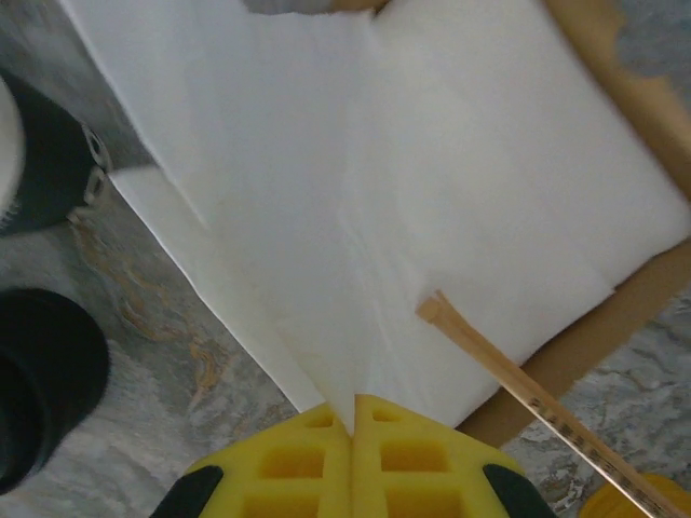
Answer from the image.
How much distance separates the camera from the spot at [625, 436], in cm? 27.9 cm
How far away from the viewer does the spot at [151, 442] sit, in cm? 25.2 cm
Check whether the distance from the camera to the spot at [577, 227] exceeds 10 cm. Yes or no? Yes
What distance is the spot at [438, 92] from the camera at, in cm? 22.5 cm
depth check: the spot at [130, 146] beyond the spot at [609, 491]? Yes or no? No
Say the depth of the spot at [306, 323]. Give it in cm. 20.9 cm
